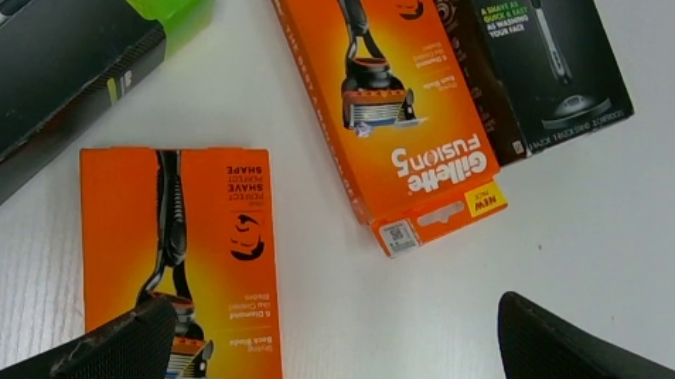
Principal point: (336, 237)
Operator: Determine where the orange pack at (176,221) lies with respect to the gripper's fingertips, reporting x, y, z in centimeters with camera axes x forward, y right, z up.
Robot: (14.5, -8.3, 2.7)
